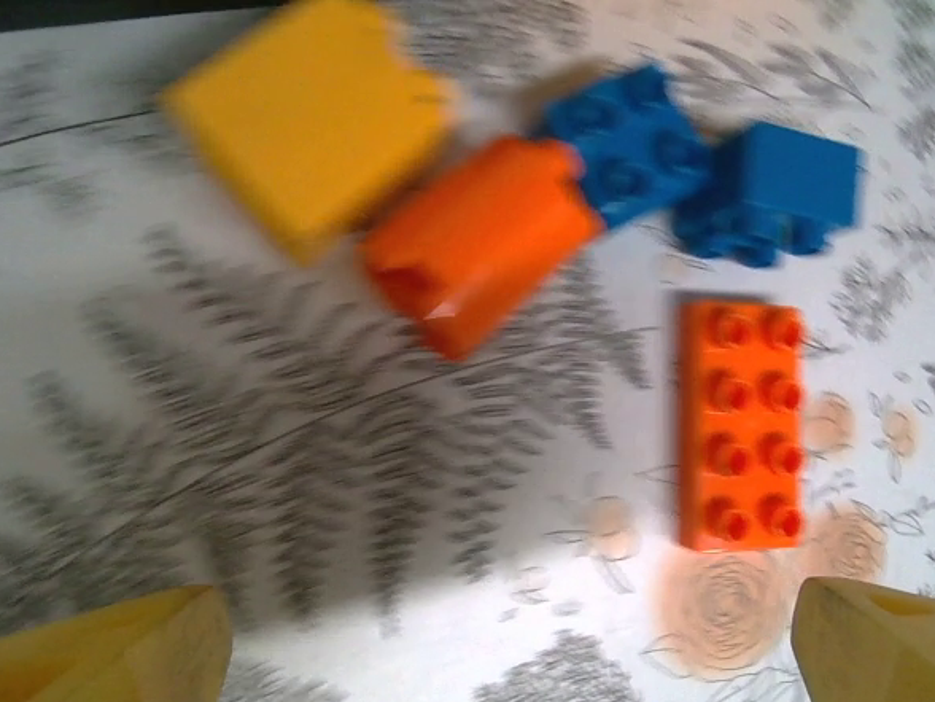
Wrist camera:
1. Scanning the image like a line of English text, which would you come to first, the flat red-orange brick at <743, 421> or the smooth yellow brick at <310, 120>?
the smooth yellow brick
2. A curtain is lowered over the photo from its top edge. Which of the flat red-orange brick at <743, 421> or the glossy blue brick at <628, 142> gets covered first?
the glossy blue brick
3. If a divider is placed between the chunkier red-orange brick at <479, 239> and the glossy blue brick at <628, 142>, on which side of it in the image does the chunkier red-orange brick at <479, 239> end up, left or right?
left
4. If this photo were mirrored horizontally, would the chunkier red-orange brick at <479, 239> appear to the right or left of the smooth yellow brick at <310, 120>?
left
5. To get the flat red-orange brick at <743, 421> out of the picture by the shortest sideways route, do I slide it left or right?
right
